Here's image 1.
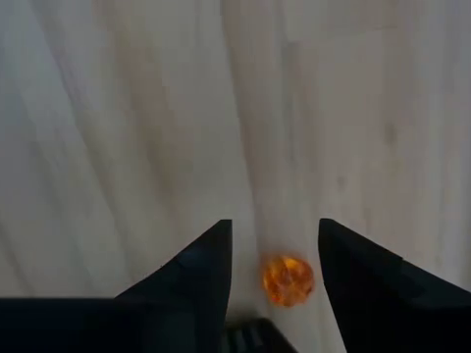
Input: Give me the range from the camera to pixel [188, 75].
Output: 116 mm
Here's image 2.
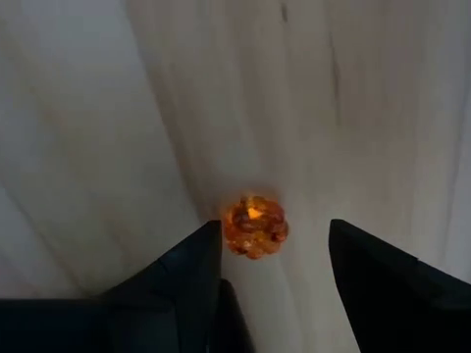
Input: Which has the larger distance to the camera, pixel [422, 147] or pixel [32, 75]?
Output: Pixel [422, 147]
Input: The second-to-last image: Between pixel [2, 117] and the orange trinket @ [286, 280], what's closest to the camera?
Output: Pixel [2, 117]
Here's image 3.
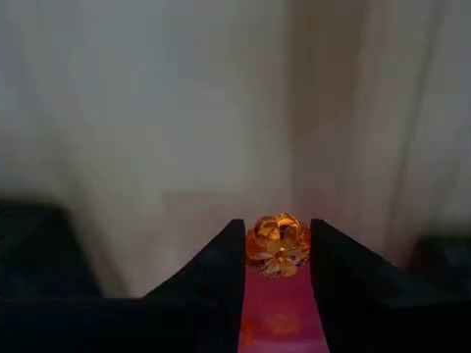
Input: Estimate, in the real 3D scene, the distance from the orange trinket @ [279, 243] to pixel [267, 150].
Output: 52 mm
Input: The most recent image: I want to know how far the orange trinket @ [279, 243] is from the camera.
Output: 104 mm
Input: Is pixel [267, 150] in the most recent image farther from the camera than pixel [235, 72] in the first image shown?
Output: Yes
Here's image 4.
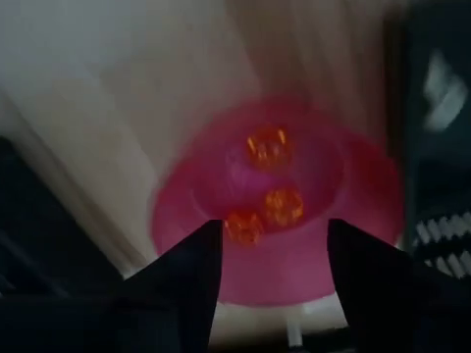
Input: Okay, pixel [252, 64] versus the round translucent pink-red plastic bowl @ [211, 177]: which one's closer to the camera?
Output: Pixel [252, 64]
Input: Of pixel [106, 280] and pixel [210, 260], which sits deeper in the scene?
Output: Pixel [106, 280]
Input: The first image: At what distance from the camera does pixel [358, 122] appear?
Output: 136 mm
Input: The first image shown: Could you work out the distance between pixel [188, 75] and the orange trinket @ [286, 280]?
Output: 97 mm
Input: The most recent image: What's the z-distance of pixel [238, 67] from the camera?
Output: 149 mm
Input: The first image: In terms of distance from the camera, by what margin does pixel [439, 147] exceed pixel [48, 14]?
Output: 48 mm
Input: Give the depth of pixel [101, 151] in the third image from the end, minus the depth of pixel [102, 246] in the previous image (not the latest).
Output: -98 mm
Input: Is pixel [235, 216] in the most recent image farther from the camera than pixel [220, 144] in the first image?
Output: Yes
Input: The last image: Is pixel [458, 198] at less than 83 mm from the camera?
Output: No
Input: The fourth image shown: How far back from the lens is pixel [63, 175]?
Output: 182 mm
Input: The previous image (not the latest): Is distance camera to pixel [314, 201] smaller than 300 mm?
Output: Yes
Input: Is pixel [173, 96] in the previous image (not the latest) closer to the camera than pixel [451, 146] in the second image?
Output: No
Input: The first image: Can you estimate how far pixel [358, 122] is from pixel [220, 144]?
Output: 60 mm
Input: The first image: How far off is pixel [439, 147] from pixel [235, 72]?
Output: 104 mm
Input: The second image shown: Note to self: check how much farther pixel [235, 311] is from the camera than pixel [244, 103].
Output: 37 mm
